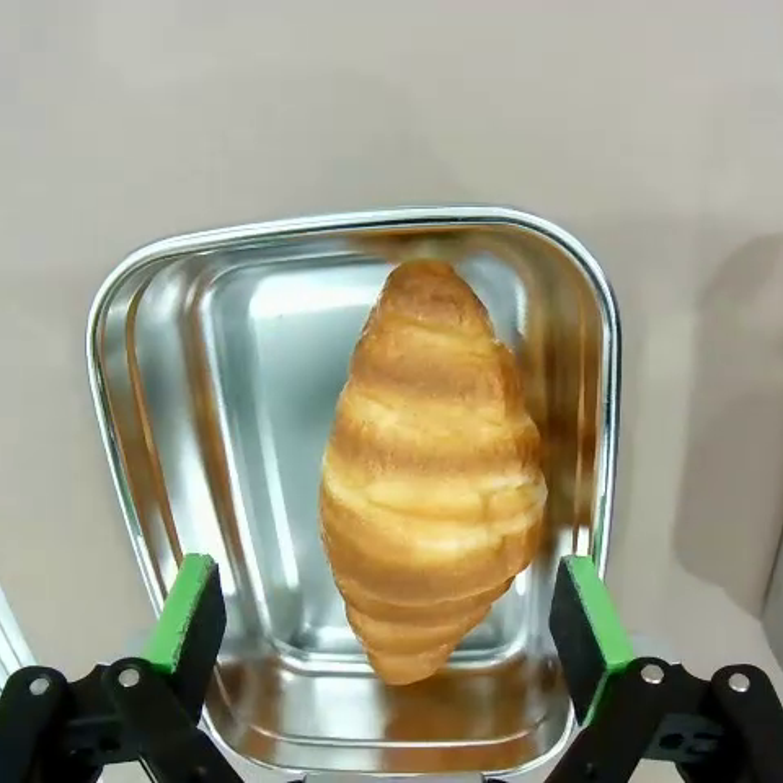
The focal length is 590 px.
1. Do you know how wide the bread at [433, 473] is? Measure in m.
0.062
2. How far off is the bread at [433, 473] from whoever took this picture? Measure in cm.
15.1
